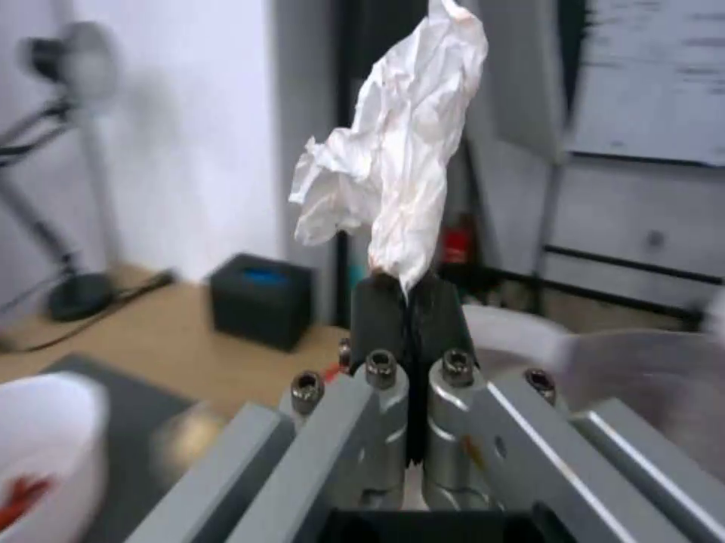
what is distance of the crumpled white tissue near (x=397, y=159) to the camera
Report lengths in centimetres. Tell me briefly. The crumpled white tissue near (x=397, y=159) has a depth from the camera of 12.0cm.
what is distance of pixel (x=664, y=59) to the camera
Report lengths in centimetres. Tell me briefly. Pixel (x=664, y=59) has a depth from the camera of 236.9cm.
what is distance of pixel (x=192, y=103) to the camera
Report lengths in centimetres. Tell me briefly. Pixel (x=192, y=103) has a depth from the camera of 79.6cm.
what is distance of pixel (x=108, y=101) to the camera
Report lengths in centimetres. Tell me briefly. Pixel (x=108, y=101) has a depth from the camera of 71.7cm.
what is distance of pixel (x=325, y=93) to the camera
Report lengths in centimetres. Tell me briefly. Pixel (x=325, y=93) has a depth from the camera of 88.9cm.
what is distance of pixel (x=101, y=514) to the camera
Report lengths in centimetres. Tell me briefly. Pixel (x=101, y=514) has a depth from the camera of 48.7cm.
